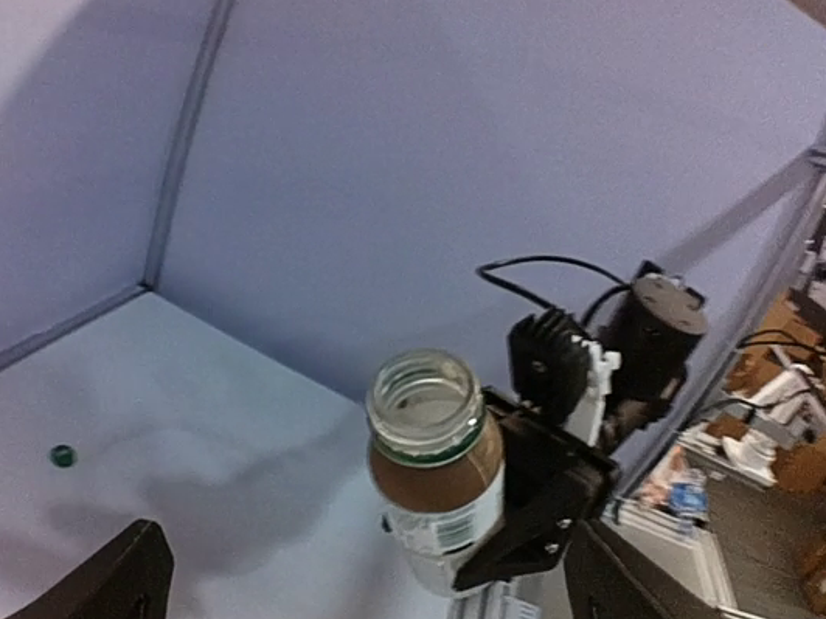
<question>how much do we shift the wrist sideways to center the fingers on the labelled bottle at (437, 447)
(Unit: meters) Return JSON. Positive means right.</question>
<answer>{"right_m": 0.022}</answer>
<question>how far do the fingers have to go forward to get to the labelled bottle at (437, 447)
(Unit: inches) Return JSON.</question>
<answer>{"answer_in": 2.4}</answer>
